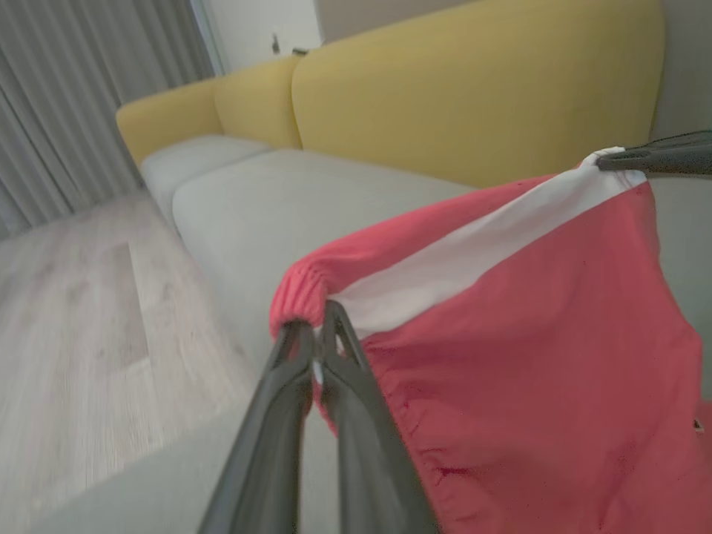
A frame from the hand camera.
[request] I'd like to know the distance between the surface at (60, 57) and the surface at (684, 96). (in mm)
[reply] That's roughly 3646 millimetres.
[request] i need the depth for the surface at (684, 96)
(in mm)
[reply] Roughly 781 millimetres from the viewpoint.
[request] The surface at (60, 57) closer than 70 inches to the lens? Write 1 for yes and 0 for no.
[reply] 0
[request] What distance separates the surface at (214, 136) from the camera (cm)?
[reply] Roughly 236.4 centimetres from the viewpoint.
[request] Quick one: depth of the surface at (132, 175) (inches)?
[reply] Looks like 120.7 inches.
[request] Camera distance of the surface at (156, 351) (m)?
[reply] 1.084 metres or so.
